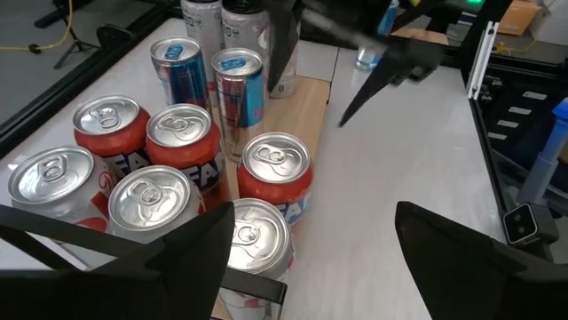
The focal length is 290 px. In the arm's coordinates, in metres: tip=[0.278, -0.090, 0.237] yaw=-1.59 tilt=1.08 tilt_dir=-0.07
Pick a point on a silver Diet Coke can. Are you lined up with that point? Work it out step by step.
Silver Diet Coke can: pixel (261, 257)
Going straight down, the gripper lands: below the picture
Offset right in the picture ≈ -0.018 m
Offset up in the picture ≈ 0.016 m
Picture right, in the arm's axes = (cos(yaw), sin(yaw)) = (cos(-1.59), sin(-1.59)) = (-0.019, -1.000)
Picture up, in the arm's axes = (-sin(yaw), cos(yaw)) = (1.000, -0.019)
Move = offset right * picture right + offset up * picture up = -0.018 * (-0.019, -1.000) + 0.016 * (1.000, -0.019) = (0.016, 0.018) m
Goal = tip + move = (0.278, -0.090) + (0.016, 0.018) = (0.294, -0.072) m
Distance to move = sqrt(0.016^2 + 0.018^2) = 0.024 m
Lined up (within 0.02 m)? 0.024 >= 0.02, so no
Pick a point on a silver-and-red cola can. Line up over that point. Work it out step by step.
Silver-and-red cola can: pixel (275, 168)
Going straight down, the gripper lands: below the picture
Offset right in the picture ≈ -0.012 m
Offset up in the picture ≈ 0.086 m
Picture right, in the arm's axes = (cos(yaw), sin(yaw)) = (cos(-1.59), sin(-1.59)) = (-0.019, -1.000)
Picture up, in the arm's axes = (-sin(yaw), cos(yaw)) = (1.000, -0.019)
Move = offset right * picture right + offset up * picture up = -0.012 * (-0.019, -1.000) + 0.086 * (1.000, -0.019) = (0.086, 0.010) m
Goal = tip + move = (0.278, -0.090) + (0.086, 0.010) = (0.364, -0.080) m
Distance to move = sqrt(0.086^2 + 0.010^2) = 0.087 m
Lined up already (within 0.02 m)? 0.087 >= 0.02, so no
